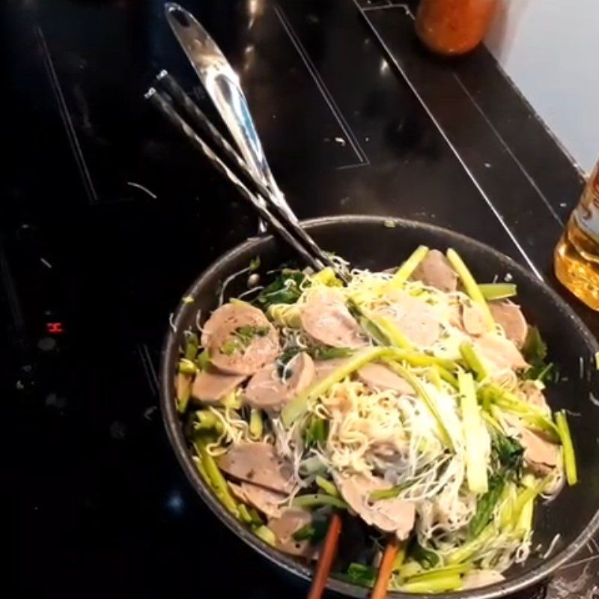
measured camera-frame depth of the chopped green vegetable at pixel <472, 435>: 88 cm
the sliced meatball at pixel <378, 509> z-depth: 85 cm
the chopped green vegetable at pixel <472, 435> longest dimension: 7 cm
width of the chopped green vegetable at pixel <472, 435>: 1 cm
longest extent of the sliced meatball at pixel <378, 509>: 5 cm
